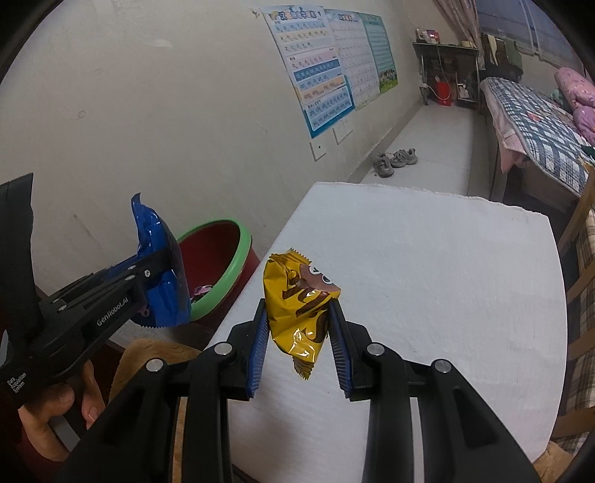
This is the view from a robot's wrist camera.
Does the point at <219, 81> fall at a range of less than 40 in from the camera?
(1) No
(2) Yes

2

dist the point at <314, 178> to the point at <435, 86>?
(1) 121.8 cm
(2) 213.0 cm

2

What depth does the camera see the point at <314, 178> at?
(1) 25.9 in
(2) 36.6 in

2

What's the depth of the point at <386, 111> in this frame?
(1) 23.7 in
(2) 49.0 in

2

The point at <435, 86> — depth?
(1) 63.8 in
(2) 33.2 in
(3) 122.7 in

1

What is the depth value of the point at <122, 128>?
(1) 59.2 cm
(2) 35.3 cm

2

